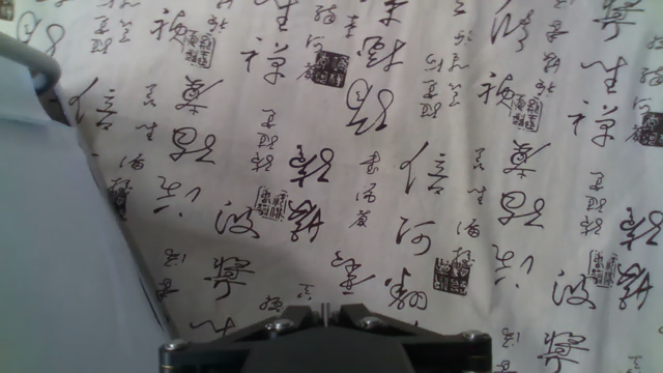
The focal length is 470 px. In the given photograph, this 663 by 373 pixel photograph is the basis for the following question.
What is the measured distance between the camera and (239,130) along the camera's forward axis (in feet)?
1.40

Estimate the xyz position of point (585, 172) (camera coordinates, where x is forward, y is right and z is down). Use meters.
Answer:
(0.429, 0.229, -0.009)

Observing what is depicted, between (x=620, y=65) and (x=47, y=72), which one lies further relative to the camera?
(x=620, y=65)

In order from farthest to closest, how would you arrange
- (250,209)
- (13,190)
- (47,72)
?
1. (250,209)
2. (47,72)
3. (13,190)

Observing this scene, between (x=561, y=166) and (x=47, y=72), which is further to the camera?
(x=561, y=166)

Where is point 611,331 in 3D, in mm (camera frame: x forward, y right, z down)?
(419, 247, 132)

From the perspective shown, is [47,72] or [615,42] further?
[615,42]

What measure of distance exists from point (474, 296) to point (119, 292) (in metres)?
0.29

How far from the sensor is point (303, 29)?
431 mm

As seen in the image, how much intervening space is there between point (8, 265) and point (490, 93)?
1.263 feet

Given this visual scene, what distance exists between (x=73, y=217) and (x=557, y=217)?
39.6 cm

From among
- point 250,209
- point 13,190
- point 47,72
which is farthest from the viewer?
point 250,209

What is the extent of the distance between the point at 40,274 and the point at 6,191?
0.05 meters

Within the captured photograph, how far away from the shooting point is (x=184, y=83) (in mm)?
429

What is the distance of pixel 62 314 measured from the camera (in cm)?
27.2

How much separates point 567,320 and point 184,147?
37.7 centimetres

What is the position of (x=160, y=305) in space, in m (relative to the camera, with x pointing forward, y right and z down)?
(0.413, -0.153, 0.108)

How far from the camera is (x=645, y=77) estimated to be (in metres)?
0.43

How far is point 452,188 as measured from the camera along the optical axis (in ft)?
1.40

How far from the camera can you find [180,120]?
427 millimetres

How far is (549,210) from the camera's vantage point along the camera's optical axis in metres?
0.43

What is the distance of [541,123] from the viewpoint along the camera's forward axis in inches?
16.95

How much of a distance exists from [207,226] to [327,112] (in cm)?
15.0
